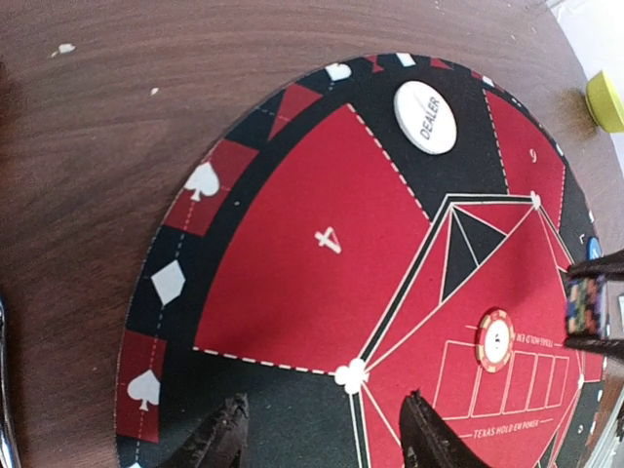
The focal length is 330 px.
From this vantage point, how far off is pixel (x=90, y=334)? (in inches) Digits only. 3.9
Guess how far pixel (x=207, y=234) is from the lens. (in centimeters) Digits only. 12.1
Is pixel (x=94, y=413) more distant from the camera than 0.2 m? no
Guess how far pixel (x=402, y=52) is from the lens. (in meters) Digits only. 0.187
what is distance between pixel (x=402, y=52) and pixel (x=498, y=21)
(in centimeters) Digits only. 20.9
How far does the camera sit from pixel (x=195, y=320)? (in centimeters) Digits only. 11.5
